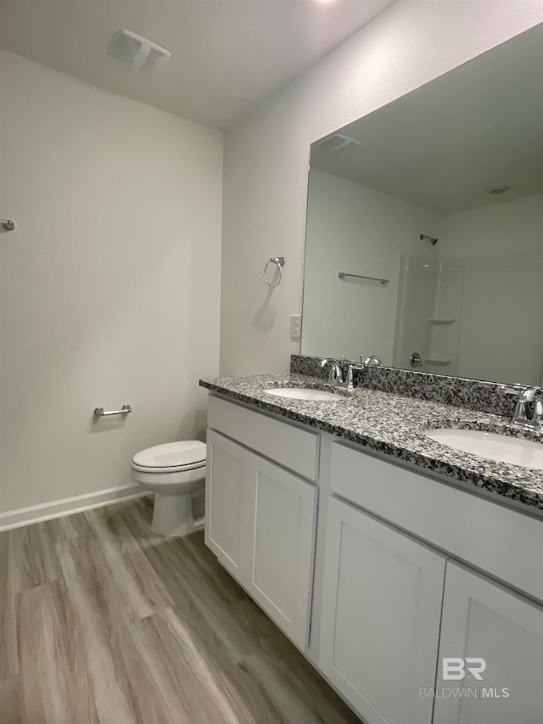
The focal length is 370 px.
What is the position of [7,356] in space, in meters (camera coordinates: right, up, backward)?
(-1.34, 0.03, -1.86)

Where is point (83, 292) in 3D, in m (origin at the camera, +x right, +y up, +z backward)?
(-1.05, 0.39, -2.05)

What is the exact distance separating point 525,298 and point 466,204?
396 millimetres

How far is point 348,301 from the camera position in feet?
5.67

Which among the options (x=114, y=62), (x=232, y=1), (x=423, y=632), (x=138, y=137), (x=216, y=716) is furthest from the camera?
(x=138, y=137)

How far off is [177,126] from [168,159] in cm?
22

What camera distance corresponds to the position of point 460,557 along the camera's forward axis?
2.35 ft

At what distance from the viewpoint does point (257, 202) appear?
218 centimetres

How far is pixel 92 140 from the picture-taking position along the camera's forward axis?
200cm

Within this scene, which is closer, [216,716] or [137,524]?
[216,716]

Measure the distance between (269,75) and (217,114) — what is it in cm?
49

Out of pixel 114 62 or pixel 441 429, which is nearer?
pixel 441 429

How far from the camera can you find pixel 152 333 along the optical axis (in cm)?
231

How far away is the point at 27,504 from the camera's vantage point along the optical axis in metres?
1.99

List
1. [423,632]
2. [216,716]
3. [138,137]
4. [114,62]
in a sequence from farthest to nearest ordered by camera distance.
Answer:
[138,137] → [114,62] → [216,716] → [423,632]

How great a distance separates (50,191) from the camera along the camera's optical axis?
1.91 meters

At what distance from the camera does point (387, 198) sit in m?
1.55

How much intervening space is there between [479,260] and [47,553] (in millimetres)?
2207

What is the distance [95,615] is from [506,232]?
6.49 ft

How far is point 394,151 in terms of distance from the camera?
4.92ft

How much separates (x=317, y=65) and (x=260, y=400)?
1.64 m

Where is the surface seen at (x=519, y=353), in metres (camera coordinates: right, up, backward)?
(0.77, 0.03, -1.14)

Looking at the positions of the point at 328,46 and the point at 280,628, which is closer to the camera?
the point at 280,628
